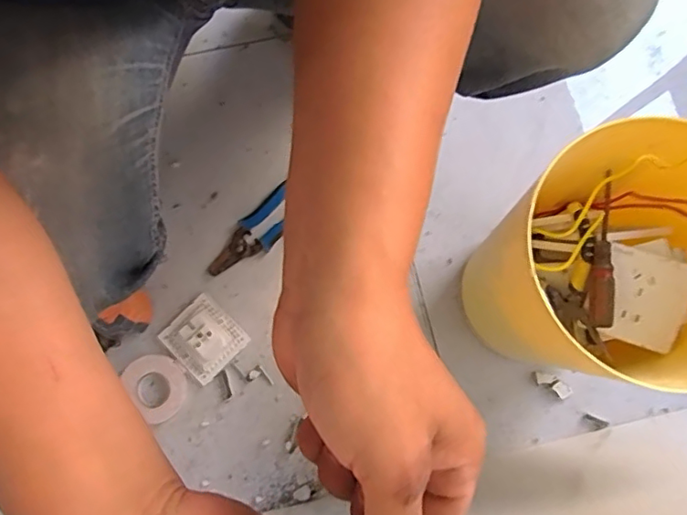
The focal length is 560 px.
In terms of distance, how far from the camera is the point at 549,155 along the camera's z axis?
30.98 inches

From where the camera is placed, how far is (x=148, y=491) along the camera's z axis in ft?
0.79

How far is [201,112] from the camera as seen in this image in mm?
756

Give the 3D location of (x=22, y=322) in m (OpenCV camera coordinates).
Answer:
(-0.150, 0.030, 0.251)

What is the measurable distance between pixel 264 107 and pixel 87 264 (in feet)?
1.55

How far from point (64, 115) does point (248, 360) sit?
421 millimetres

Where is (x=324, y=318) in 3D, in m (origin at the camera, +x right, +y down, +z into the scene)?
(-0.008, 0.024, 0.225)

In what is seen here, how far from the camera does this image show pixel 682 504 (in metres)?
0.64

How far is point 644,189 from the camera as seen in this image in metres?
0.57

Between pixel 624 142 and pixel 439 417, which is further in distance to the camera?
pixel 624 142

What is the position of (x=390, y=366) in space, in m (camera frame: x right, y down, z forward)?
(0.017, 0.041, 0.215)

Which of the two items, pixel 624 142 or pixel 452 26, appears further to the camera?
pixel 624 142

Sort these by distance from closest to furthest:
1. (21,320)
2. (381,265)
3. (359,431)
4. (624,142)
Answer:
(359,431) → (381,265) → (21,320) → (624,142)

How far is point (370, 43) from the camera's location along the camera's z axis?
0.818ft

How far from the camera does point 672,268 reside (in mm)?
561

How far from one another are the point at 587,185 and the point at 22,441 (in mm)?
547

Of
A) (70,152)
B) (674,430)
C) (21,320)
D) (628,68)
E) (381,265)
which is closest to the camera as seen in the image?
(381,265)

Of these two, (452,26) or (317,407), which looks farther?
(452,26)

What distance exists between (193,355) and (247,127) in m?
0.32

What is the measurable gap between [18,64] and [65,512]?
0.29 metres

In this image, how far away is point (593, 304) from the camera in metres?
0.57

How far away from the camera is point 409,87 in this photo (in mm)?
250

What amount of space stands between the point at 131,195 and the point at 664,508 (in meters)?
0.64
